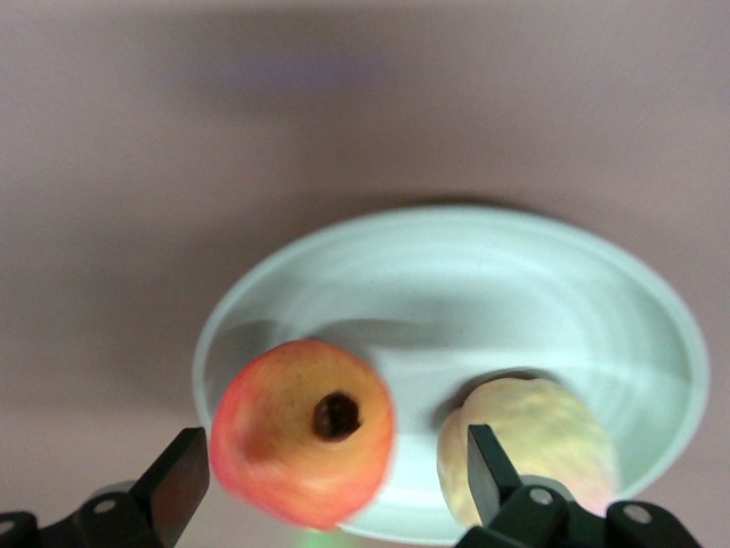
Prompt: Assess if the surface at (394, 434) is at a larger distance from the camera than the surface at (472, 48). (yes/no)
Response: Yes.

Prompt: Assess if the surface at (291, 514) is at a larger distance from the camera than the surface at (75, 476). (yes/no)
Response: No.

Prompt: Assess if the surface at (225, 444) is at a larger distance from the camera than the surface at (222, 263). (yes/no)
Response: No.

